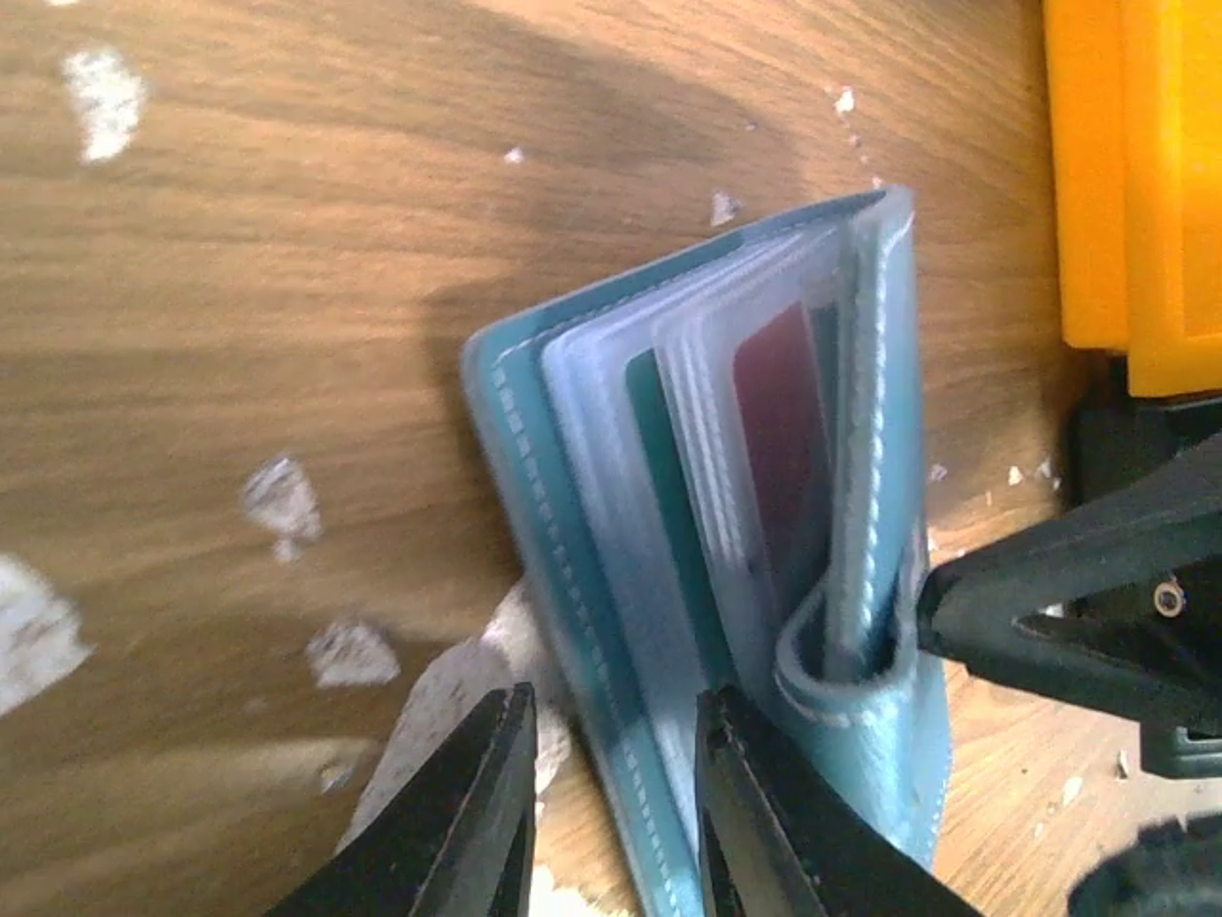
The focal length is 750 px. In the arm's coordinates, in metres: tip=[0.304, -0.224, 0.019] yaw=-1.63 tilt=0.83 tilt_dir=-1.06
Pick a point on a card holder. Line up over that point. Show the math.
Card holder: pixel (846, 679)
Going straight down, the gripper lands at: (589, 725)
Error right in the picture ~ 0.009 m
Error up in the picture ~ 0.011 m
Picture right, in the arm's axes = (cos(yaw), sin(yaw)) = (cos(-1.63), sin(-1.63)) = (-0.059, -0.998)
Picture up, in the arm's axes = (-sin(yaw), cos(yaw)) = (0.998, -0.059)
Move = error right * picture right + error up * picture up = 0.009 * (-0.059, -0.998) + 0.011 * (0.998, -0.059) = (0.010, -0.010) m
New position = tip + move = (0.304, -0.224) + (0.010, -0.010) = (0.314, -0.234) m
Distance to move = sqrt(0.010**2 + (-0.010)**2) = 0.014 m
Lined up already (within 0.02 m)? 0.014 < 0.02, so yes
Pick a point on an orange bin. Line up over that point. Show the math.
Orange bin: pixel (1135, 65)
Going straight down, the gripper lands at: (589, 725)
Error right in the picture ~ 0.149 m
Error up in the picture ~ 0.124 m
Picture right, in the arm's axes = (cos(yaw), sin(yaw)) = (cos(-1.63), sin(-1.63)) = (-0.059, -0.998)
Picture up, in the arm's axes = (-sin(yaw), cos(yaw)) = (0.998, -0.059)
Move = error right * picture right + error up * picture up = 0.149 * (-0.059, -0.998) + 0.124 * (0.998, -0.059) = (0.115, -0.156) m
New position = tip + move = (0.304, -0.224) + (0.115, -0.156) = (0.419, -0.380) m
Distance to move = sqrt(0.115**2 + (-0.156)**2) = 0.194 m
Lined up already (within 0.02 m)? 0.194 >= 0.02, so no
